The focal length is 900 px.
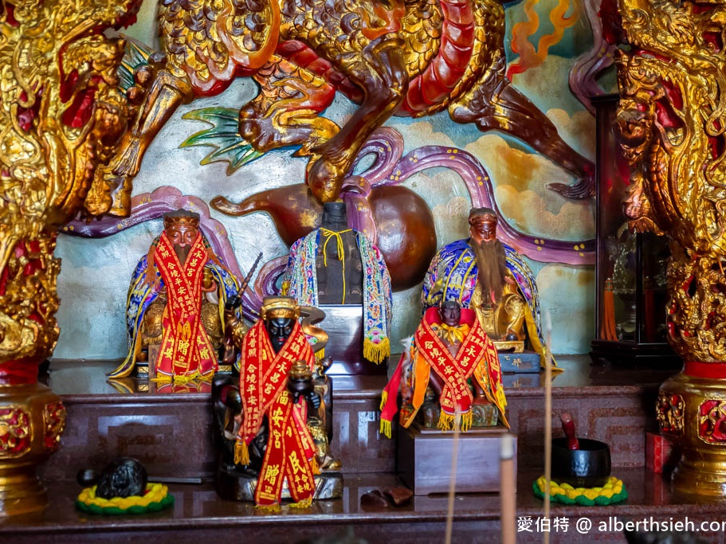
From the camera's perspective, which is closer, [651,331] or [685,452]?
[685,452]

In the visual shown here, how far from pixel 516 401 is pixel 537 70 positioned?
8.90 feet

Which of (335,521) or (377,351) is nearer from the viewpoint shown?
(335,521)

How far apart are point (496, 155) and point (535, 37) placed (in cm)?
82

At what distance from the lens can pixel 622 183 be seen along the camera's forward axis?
5336 millimetres

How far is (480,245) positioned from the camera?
4.99 metres

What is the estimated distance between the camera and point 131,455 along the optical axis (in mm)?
3817

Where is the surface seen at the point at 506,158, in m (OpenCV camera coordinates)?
(0.94, -0.74, 5.88)

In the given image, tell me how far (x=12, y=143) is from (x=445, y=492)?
212 cm

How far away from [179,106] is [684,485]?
3570 mm

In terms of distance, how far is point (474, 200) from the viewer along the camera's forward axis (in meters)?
5.80

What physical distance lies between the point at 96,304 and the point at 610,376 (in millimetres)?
3032

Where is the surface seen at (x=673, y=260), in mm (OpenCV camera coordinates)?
(1325, -48, 3865)

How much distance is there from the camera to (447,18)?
18.1ft

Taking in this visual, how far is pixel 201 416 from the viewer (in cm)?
388

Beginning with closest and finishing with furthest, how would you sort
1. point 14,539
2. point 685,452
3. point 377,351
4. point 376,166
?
point 14,539 → point 685,452 → point 377,351 → point 376,166

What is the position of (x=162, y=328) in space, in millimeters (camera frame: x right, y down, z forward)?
(-1052, 296, 4683)

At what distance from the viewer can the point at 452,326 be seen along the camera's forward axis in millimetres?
3776

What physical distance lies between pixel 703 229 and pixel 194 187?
3.10 meters

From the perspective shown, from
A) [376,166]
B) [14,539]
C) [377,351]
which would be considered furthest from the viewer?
[376,166]

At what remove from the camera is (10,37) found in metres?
3.23

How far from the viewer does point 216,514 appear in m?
3.30
